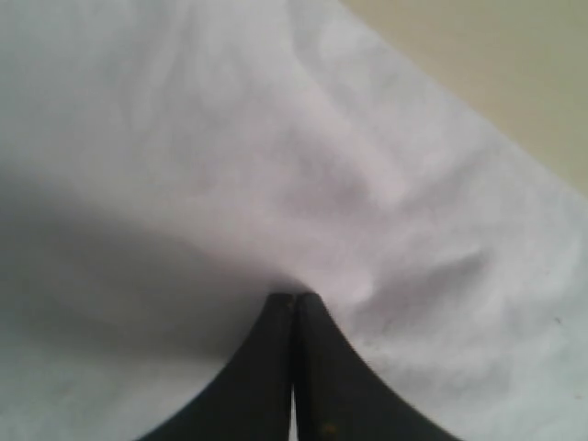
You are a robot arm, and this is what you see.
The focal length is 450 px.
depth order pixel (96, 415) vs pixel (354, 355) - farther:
Pixel (96, 415).
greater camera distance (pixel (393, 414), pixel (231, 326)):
Pixel (231, 326).
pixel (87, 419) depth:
110 mm.
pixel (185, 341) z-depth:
113 mm.
